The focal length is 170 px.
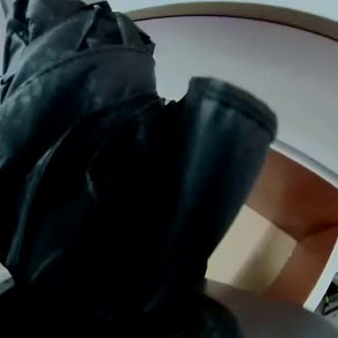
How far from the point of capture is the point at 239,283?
0.212m

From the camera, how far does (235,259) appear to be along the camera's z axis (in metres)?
0.226

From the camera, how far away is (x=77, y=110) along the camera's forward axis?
55mm

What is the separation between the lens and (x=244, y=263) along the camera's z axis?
22.2cm

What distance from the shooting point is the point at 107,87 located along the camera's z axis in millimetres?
57

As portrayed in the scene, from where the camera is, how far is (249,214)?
25.3 centimetres

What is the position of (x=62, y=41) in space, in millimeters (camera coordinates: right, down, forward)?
(-36, -52, 51)

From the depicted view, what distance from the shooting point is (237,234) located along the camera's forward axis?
0.796ft

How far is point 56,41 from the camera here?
50mm

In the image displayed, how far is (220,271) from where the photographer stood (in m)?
0.221

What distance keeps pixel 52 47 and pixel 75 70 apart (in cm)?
1.7

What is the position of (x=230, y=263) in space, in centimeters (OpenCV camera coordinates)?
(8.8, 12.0, 22.4)

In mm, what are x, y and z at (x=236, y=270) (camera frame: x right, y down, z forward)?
(96, 127, 219)
